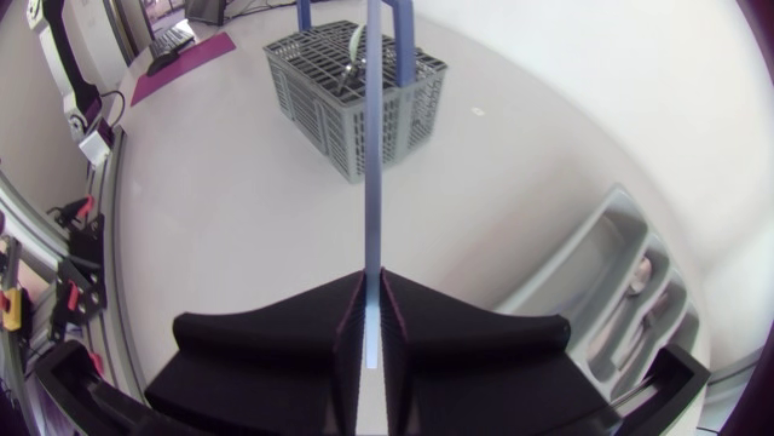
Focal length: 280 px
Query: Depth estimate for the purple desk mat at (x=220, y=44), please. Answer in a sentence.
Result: The range from the camera to the purple desk mat at (x=220, y=44) is 63.4 cm.
